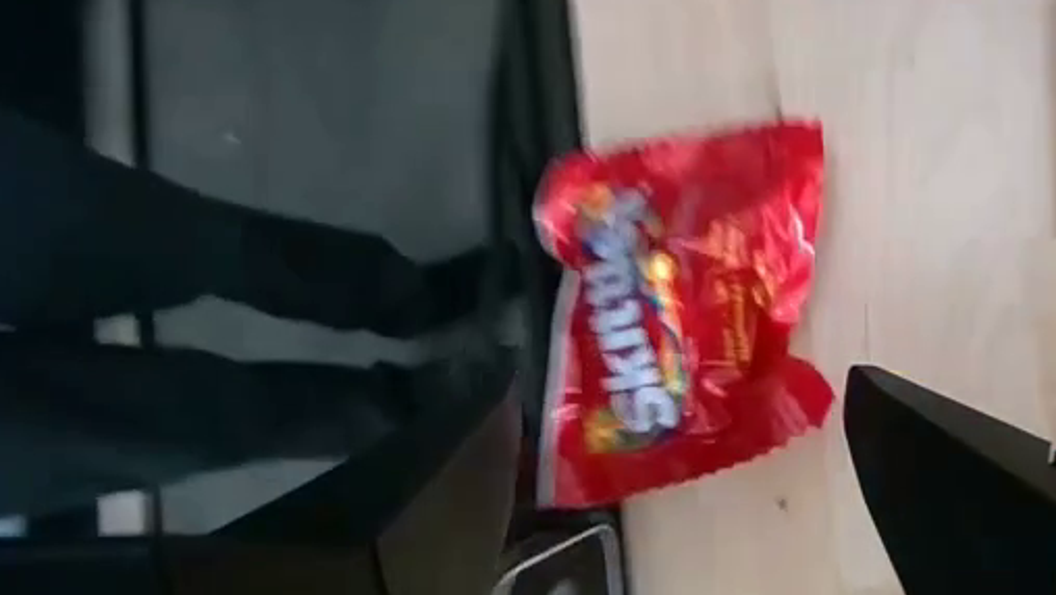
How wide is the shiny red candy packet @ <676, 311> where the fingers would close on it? 2.2 inches
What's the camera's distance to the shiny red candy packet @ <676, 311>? 5.9 inches
